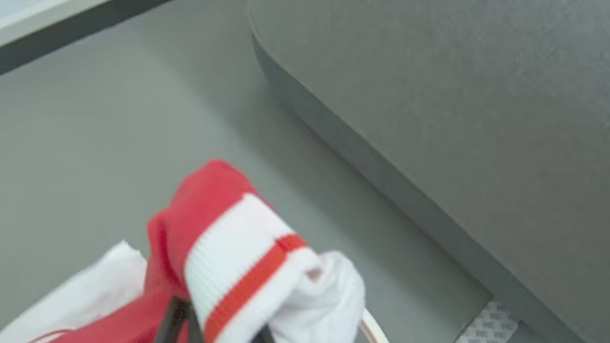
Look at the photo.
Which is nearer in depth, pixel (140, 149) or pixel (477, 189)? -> Pixel (477, 189).
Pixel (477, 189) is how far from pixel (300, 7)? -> 24.0 centimeters.
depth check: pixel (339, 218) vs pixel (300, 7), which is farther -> Pixel (339, 218).
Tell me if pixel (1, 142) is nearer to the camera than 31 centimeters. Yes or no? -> No.
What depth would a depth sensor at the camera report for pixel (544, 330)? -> 49.9 centimeters.
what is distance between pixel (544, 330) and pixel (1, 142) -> 63.7 centimeters.
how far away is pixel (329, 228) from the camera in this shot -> 57.3 centimeters.
